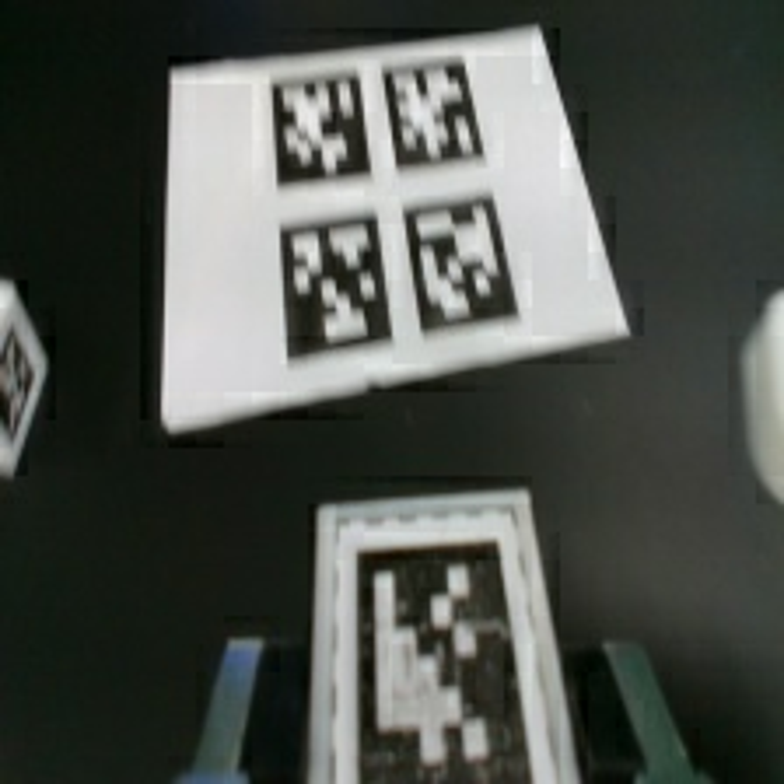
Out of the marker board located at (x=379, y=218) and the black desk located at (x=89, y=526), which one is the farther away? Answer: the marker board
